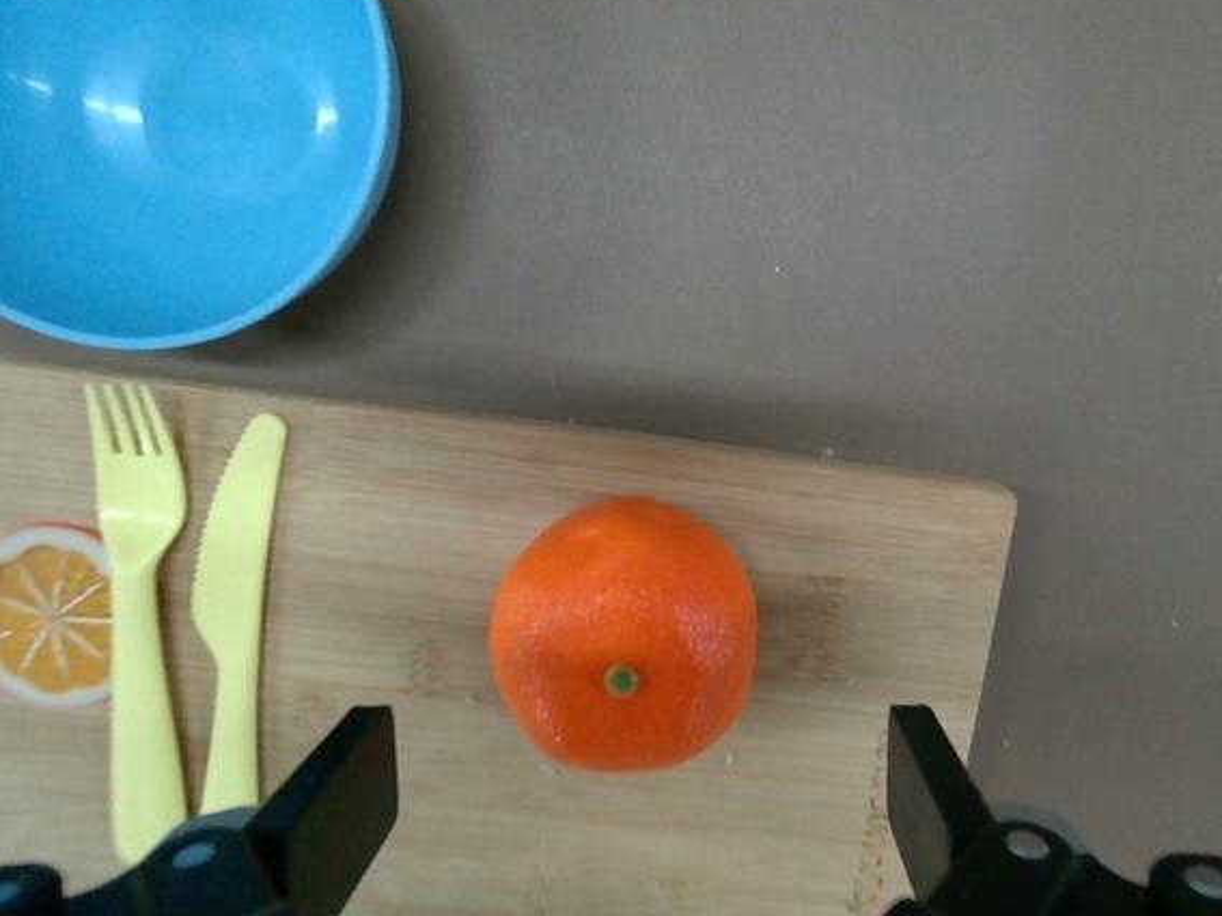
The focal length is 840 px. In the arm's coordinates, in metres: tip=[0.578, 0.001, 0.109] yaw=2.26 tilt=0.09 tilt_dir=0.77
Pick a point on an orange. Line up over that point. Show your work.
Orange: pixel (626, 613)
Going straight down, the gripper lands at: (653, 625)
Offset right in the picture ≈ -0.007 m
Offset up in the picture ≈ 0.004 m
Picture right, in the arm's axes = (cos(yaw), sin(yaw)) = (cos(2.26), sin(2.26)) = (-0.636, 0.772)
Picture up, in the arm's axes = (-sin(yaw), cos(yaw)) = (-0.772, -0.636)
Move = offset right * picture right + offset up * picture up = -0.007 * (-0.636, 0.772) + 0.004 * (-0.772, -0.636) = (0.001, -0.008) m
New position = tip + move = (0.578, 0.001) + (0.001, -0.008) = (0.579, -0.007) m
Length of the move = sqrt(0.001^2 + (-0.008)^2) = 0.008 m
Already lined up (within 0.02 m)? 0.008 < 0.02, so yes
